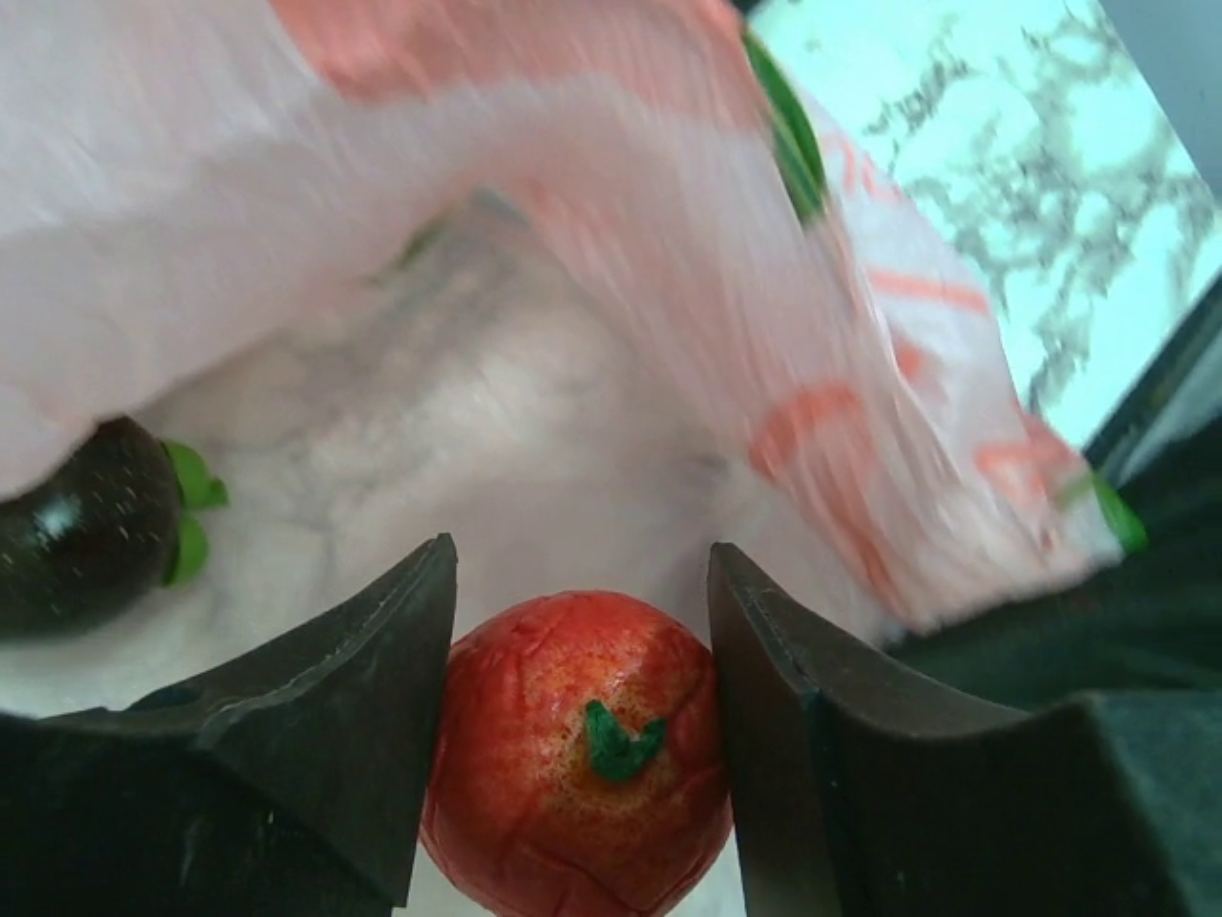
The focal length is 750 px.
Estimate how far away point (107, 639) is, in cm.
21.6
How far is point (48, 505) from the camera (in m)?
0.167
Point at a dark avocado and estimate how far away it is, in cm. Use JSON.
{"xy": [84, 526], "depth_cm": 17.2}
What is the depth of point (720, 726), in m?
0.127
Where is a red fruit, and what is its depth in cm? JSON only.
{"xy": [579, 755], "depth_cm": 11.6}
